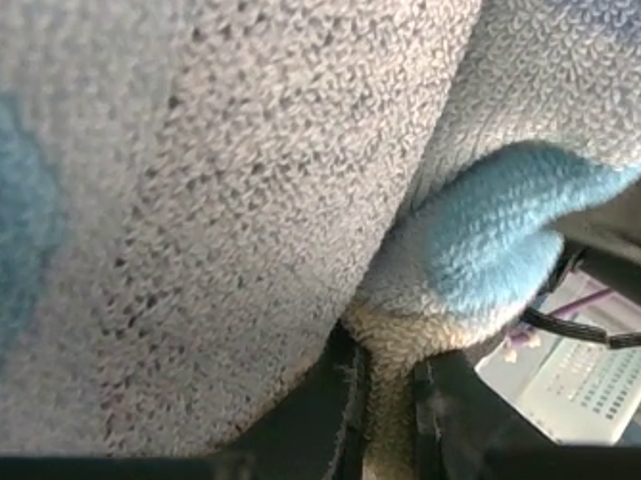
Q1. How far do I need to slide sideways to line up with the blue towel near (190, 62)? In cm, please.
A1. The lateral offset of the blue towel near (190, 62) from the gripper fingertips is 1.9 cm left.

